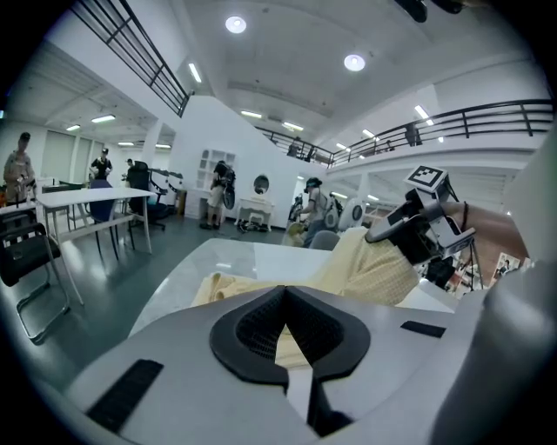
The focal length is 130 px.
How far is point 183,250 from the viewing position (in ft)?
5.193

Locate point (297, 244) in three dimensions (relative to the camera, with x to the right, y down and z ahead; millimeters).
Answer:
(230, 377, 2093)

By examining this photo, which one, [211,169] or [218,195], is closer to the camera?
[218,195]

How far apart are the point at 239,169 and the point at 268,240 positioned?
2.188 meters

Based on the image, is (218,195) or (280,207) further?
(280,207)

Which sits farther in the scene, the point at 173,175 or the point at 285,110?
the point at 285,110

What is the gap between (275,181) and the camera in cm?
392.8

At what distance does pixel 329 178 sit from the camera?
552.7 centimetres

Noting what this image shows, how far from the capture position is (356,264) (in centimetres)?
24.0

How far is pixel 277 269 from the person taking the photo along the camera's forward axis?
16.92 inches

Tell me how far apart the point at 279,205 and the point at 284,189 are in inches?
21.14

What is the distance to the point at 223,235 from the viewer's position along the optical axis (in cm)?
255.6

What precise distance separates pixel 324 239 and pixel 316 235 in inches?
2.85

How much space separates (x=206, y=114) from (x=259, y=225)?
3768mm

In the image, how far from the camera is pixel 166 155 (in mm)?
4122

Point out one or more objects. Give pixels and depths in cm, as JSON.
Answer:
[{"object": "lifted cloth", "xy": [366, 269], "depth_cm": 22.5}]

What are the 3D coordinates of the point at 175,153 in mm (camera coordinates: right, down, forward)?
(-3152, -1999, 2981)

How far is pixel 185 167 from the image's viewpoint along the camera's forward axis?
311.0 cm
